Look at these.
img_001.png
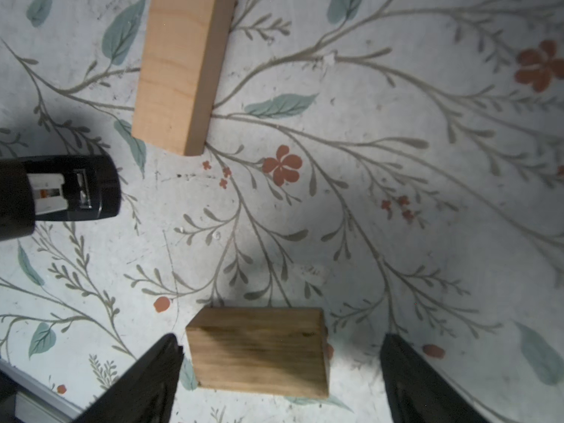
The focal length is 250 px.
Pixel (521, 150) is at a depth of 8.4 centimetres.
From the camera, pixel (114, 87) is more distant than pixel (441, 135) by 2.6 centimetres.
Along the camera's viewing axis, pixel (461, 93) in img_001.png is 8.5 centimetres out.
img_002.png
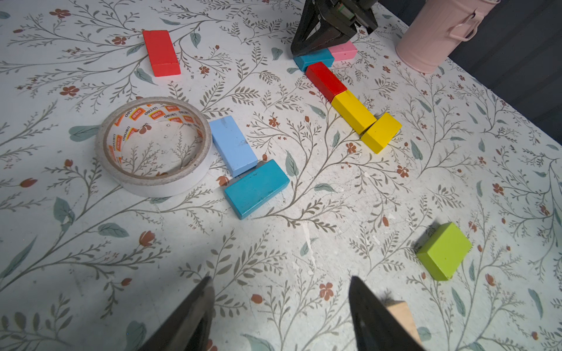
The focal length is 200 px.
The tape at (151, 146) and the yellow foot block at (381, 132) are 27.5 centimetres apart.
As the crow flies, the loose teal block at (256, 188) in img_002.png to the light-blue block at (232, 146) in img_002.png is 5.0 centimetres.
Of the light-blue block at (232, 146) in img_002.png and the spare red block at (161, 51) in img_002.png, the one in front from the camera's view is the light-blue block.
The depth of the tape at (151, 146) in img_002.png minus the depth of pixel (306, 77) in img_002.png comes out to -10.2 centimetres.
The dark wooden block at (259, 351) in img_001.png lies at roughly 10.5 centimetres from the camera.
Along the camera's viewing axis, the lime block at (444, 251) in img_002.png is 20.7 centimetres out.
